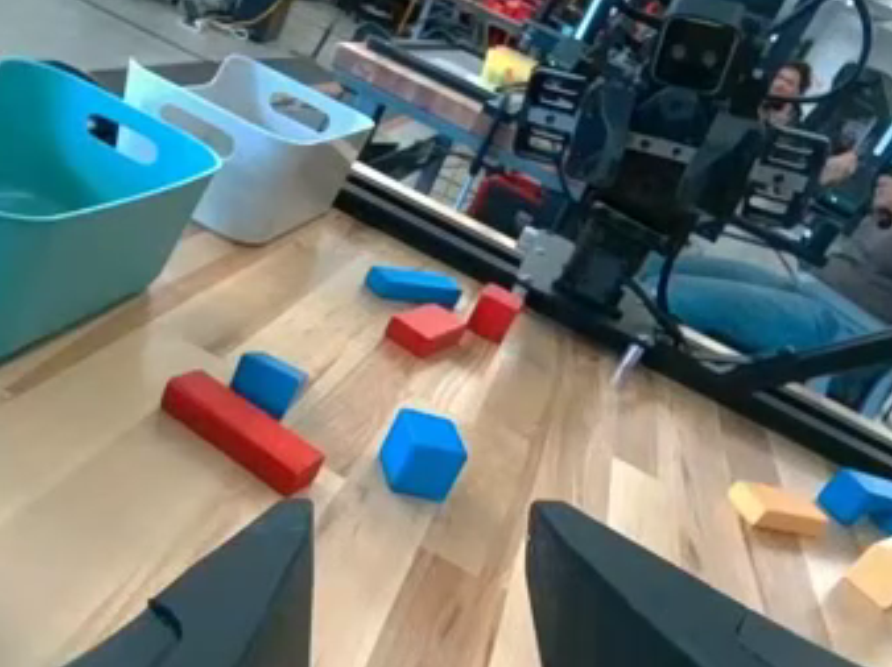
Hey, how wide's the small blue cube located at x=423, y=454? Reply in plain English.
Approximately 3.8 centimetres.
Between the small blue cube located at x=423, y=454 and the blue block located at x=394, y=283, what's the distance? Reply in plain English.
Roughly 23.8 centimetres.
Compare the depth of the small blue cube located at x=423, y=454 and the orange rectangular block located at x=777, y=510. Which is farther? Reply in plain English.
The orange rectangular block is farther.
